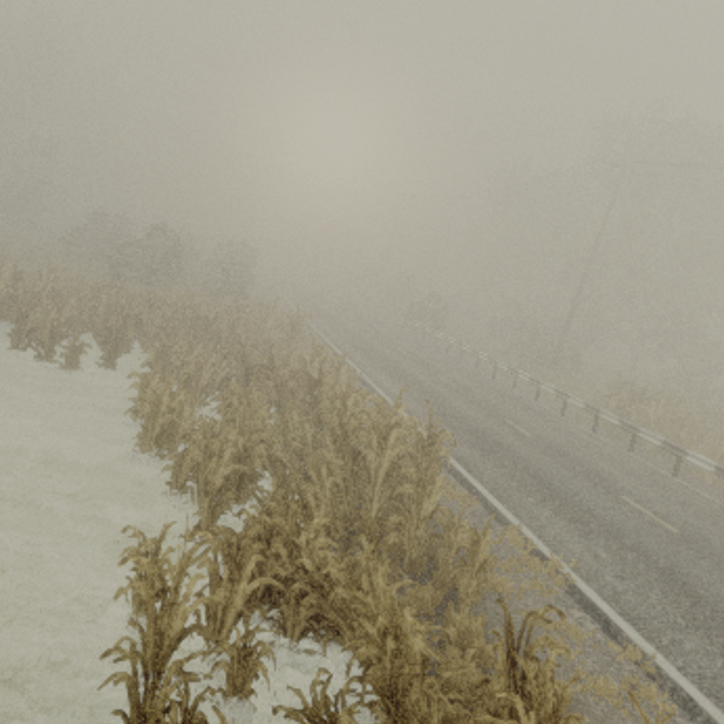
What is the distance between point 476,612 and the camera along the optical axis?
9.44 m

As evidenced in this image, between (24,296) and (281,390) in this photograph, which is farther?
(24,296)

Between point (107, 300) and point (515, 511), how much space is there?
13.5m

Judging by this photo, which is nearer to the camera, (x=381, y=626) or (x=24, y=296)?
(x=381, y=626)

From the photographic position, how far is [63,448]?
13.2 metres

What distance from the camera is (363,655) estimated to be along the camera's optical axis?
6.30 metres

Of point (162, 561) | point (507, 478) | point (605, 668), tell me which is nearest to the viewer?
point (162, 561)

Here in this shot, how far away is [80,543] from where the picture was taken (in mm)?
9997

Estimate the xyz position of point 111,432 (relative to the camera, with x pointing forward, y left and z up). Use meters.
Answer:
(14.83, 5.63, -1.52)

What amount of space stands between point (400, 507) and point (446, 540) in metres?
1.16

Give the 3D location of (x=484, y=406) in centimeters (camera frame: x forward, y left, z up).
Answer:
(2254, -388, -133)

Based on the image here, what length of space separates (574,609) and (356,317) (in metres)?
34.0

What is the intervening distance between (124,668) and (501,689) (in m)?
4.28

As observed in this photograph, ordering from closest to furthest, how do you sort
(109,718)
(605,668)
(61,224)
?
(109,718)
(605,668)
(61,224)

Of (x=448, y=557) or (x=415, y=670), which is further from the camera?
(x=448, y=557)

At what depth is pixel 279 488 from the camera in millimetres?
10492

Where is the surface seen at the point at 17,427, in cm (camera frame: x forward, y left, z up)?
(1366, 722, -134)

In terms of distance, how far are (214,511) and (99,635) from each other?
2.24m
